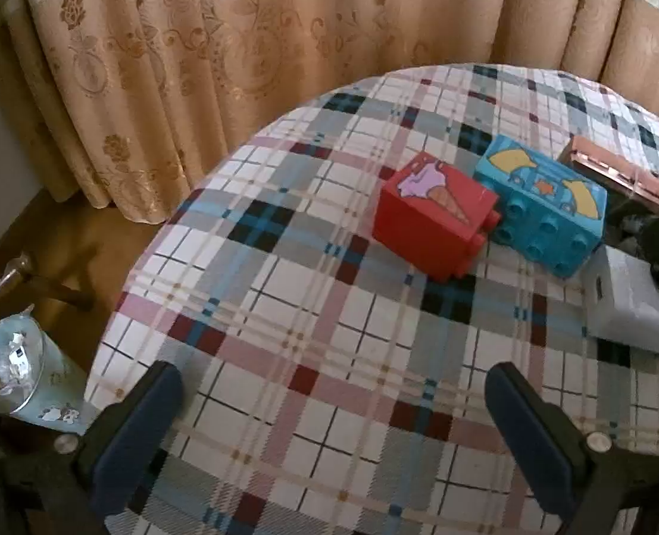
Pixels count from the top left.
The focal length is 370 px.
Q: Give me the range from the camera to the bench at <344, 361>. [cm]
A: 12.1 cm.
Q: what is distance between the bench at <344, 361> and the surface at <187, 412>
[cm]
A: 5.6 cm.
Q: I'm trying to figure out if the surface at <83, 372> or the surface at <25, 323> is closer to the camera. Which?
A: The surface at <25, 323>.
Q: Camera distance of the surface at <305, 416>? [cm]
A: 10.9 cm.
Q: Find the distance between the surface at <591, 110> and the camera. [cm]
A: 22.5 cm.
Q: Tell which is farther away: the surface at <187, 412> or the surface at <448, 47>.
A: The surface at <448, 47>.
